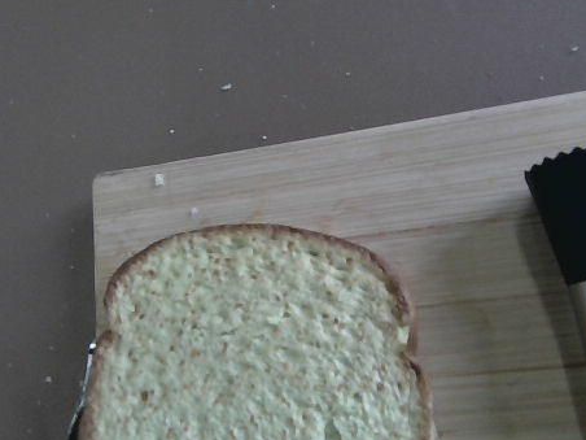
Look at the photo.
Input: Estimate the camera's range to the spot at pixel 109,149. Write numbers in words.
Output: Twenty-six centimetres.
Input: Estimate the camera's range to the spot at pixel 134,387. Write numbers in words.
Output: Nineteen centimetres.
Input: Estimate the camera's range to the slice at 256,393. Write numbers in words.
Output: Eighteen centimetres.
